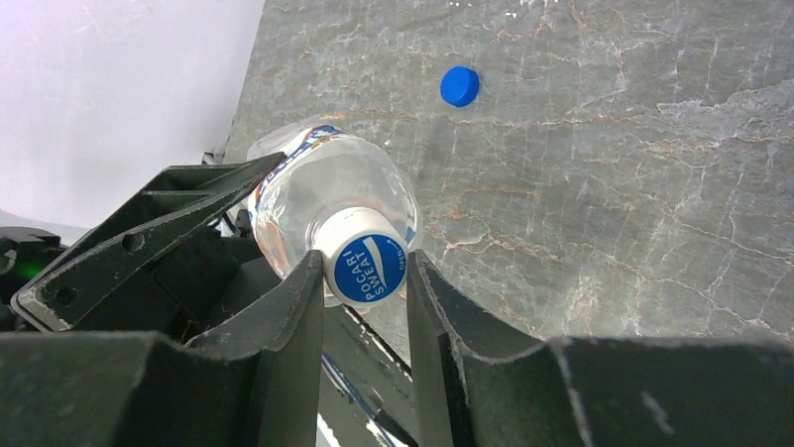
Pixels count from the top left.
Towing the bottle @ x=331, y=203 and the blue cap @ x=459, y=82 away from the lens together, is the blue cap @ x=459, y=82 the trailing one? no
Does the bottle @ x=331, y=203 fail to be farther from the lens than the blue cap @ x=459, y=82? yes
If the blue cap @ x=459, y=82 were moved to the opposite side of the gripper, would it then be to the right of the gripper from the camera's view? no
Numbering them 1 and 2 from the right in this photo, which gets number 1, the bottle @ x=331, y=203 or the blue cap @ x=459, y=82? the blue cap
